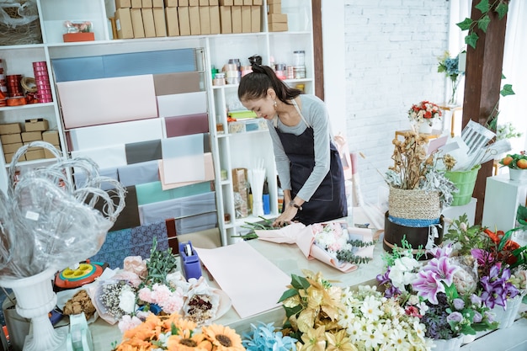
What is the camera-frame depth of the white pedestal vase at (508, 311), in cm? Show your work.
Edges: (491, 313), (522, 298)
Actual size across the view ≈ 11.6 cm
Apparent size = √((522 − 491)² + (313 − 298)²) = 34 px
Focal length ≈ 420 px
Depth = focal length × actual size / apparent size = 420 × 11.6 / 34 = 143.3 cm
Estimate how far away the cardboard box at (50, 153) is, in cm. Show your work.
Edges: (43, 150), (60, 149)
Actual size across the view ≈ 12.6 cm
Apparent size = √((60 − 43)² + (150 − 149)²) = 17 px
Depth = focal length × actual size / apparent size = 420 × 12.6 / 17 = 311.3 cm
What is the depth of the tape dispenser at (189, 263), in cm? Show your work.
Edges: (189, 241), (196, 279)
Actual size across the view ≈ 13.8 cm
Apparent size = √((196 − 189)² + (279 − 241)²) = 39 px
Depth = focal length × actual size / apparent size = 420 × 13.8 / 39 = 148.6 cm
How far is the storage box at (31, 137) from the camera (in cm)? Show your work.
Edges: (21, 137), (42, 135)
Actual size across the view ≈ 15.7 cm
Apparent size = √((42 − 21)² + (137 − 135)²) = 21 px
Depth = focal length × actual size / apparent size = 420 × 15.7 / 21 = 314.0 cm
